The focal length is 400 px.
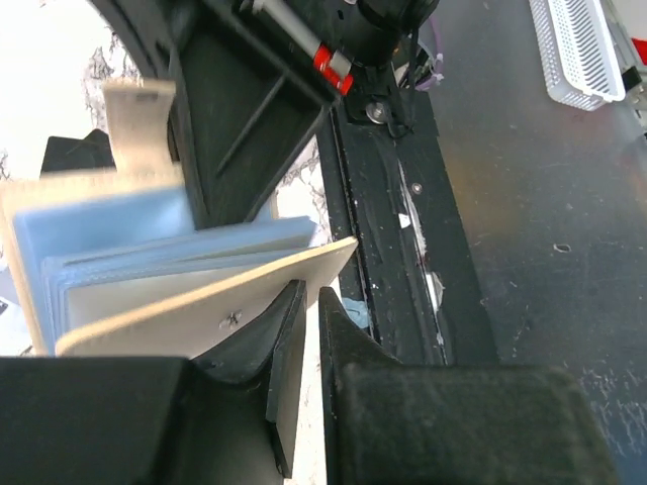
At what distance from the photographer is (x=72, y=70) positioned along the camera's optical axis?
0.36 meters

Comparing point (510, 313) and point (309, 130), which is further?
point (510, 313)

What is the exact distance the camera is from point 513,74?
0.56 meters

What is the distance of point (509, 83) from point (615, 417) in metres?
0.43

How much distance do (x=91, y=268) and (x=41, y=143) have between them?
28.9 centimetres

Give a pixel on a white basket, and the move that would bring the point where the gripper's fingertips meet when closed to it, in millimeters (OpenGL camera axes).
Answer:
(581, 52), offset (387, 310, -434)

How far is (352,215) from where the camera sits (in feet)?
1.33

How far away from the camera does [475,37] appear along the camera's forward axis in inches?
22.05

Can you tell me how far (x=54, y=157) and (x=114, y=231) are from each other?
0.25m

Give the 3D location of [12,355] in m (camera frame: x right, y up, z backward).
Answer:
(-0.229, -0.079, -0.286)

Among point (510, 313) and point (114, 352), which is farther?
point (510, 313)

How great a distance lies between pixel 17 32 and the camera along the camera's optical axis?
14.09 inches

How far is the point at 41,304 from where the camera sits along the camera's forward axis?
12.7cm

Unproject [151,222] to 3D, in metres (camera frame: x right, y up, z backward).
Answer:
(-0.066, 0.009, -0.150)

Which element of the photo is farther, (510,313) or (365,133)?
(365,133)

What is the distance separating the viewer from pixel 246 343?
0.293 ft

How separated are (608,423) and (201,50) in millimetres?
492

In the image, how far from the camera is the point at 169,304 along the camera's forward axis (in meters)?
0.11
